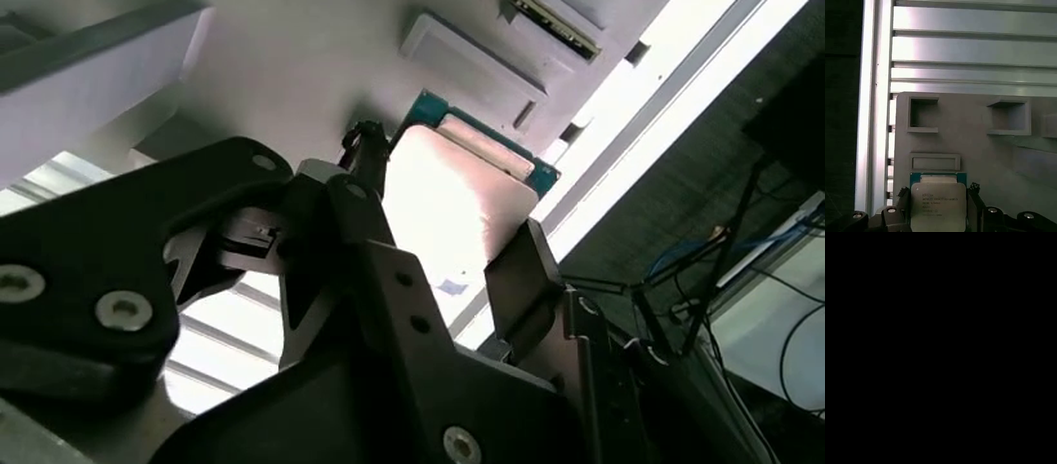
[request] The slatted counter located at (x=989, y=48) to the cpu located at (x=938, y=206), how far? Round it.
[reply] Taking depth into account, the slatted counter located at (x=989, y=48) and the cpu located at (x=938, y=206) are 0.20 meters apart.
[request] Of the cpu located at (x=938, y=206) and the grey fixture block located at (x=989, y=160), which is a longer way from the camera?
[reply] Of the cpu located at (x=938, y=206) and the grey fixture block located at (x=989, y=160), the more distant from the viewpoint is the grey fixture block.
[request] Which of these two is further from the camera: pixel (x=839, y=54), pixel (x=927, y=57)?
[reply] Between pixel (x=927, y=57) and pixel (x=839, y=54), the one that lies farther from the camera is pixel (x=839, y=54).
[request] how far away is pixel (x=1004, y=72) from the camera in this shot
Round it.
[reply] The camera sees pixel (x=1004, y=72) at a depth of 0.25 meters.
